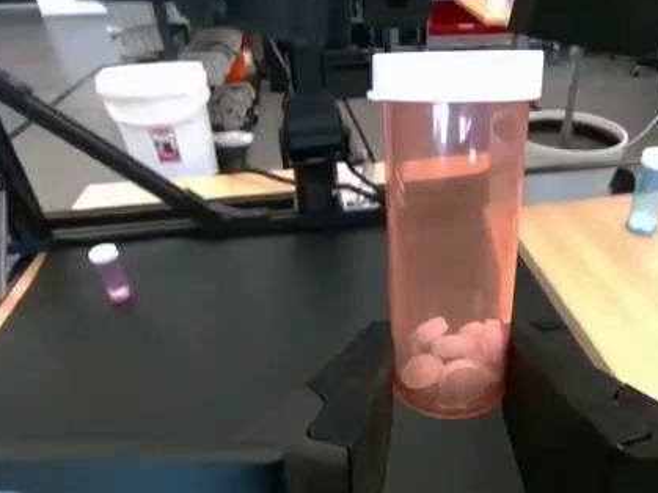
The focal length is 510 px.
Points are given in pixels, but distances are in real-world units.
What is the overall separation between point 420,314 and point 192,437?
0.39m

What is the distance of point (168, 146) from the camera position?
237.7 cm

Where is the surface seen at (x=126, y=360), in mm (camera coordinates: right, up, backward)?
(-192, -109, -510)

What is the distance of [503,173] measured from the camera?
0.266 ft

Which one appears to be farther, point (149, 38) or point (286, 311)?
point (149, 38)

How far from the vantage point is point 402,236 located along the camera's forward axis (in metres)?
0.09

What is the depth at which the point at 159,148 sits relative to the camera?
7.786ft

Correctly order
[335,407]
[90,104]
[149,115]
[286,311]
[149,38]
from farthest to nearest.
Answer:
1. [90,104]
2. [149,38]
3. [149,115]
4. [286,311]
5. [335,407]

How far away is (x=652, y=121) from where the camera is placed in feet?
9.66

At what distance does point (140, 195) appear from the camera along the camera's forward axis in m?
0.78

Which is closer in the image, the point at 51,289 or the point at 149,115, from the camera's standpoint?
the point at 51,289

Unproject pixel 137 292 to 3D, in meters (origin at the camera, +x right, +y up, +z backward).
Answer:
(-0.212, -0.052, -0.598)

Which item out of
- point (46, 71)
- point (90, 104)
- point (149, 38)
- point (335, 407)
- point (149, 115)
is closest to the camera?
point (335, 407)

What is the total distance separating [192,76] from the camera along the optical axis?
229.6 centimetres

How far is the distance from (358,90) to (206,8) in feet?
12.06

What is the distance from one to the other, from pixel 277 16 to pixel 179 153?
2405 mm

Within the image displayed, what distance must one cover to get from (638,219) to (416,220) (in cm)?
34.8

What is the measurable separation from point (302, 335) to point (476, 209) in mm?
447

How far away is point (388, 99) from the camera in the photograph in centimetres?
8.2

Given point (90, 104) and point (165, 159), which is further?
point (90, 104)

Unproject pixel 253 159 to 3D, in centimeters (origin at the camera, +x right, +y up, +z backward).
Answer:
(-39.8, 47.1, -282.2)

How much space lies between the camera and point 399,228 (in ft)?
0.29

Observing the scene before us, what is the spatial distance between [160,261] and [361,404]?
616 millimetres
